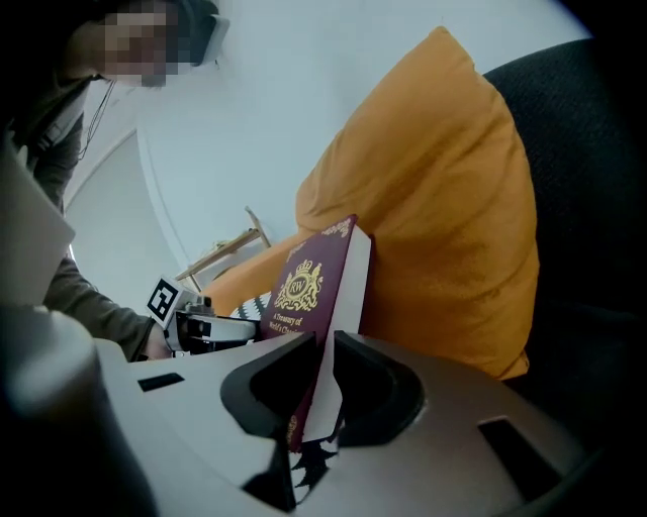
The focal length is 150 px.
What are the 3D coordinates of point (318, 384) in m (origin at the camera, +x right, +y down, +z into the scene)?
(-0.004, 0.099, 0.099)

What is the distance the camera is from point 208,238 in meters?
1.009

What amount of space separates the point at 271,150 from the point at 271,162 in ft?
0.321

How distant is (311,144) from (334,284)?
1295mm

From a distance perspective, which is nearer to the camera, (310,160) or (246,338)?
(246,338)

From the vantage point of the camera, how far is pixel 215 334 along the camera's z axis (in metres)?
0.175

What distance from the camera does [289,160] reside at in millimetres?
1075

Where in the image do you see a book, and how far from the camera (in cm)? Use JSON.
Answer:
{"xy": [313, 288], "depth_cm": 14.5}

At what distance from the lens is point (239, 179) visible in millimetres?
1031

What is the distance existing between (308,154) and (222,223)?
0.858m

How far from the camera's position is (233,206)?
3.427 ft

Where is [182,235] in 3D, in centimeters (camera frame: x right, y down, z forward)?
(-110.7, -16.6, 93.5)

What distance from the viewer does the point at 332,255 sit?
0.149 meters

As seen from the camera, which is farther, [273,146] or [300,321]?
[273,146]

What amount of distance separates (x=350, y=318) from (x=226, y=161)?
1.430 meters

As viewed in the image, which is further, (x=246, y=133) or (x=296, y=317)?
(x=246, y=133)

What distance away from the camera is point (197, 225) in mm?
971

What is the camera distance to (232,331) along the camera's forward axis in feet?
0.599
